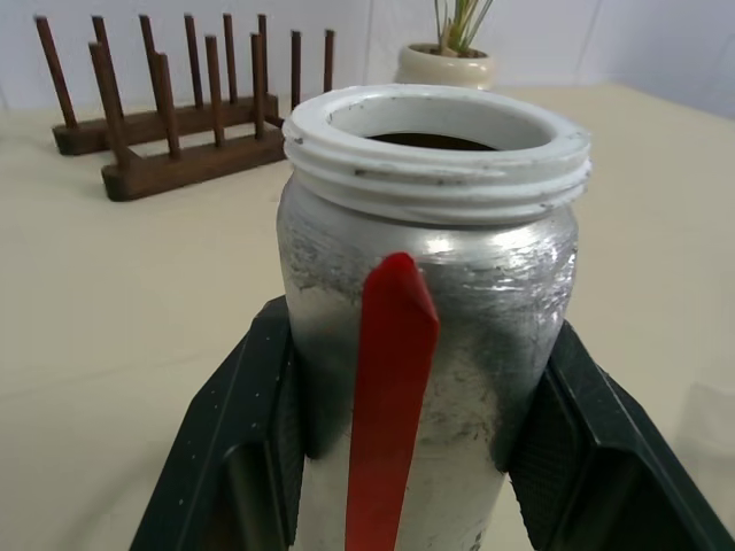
Does the spot at pixel (685,431) appear closer to the camera than the spot at pixel (441,116) in this picture? Answer: no
If you measured straight from the spot at pixel (378,488) to the spot at pixel (199,103) with a ruler, what would you get? A rough figure will do. Reply in plain English. Answer: From the spot at pixel (378,488) to the spot at pixel (199,103) it is 42 cm.
Which object lies further away from the lens, the spot at pixel (199,103) or the spot at pixel (378,488)? Reply in plain English. Answer: As for the spot at pixel (199,103) and the spot at pixel (378,488), the farther away is the spot at pixel (199,103).
Estimate the distance between the camera and the spot at pixel (451,420). A rough figure will do. Reply in plain English. Answer: The spot at pixel (451,420) lies at roughly 6 cm from the camera.
what is distance of the spot at pixel (562,297) to the camera
A rough figure will do. Reply in plain English. Answer: From the viewpoint of this photo, the spot at pixel (562,297) is 6 cm away.
Camera distance of the spot at pixel (400,130)? A rough figure will do. Reply in plain English. Answer: By my estimate, the spot at pixel (400,130) is 8 cm from the camera.
What's the length of the vector from the spot at pixel (562,297) to the spot at pixel (400,130)? A rough figure will do. Reply in plain English. Answer: The 3D distance between the spot at pixel (562,297) and the spot at pixel (400,130) comes to 4 cm.
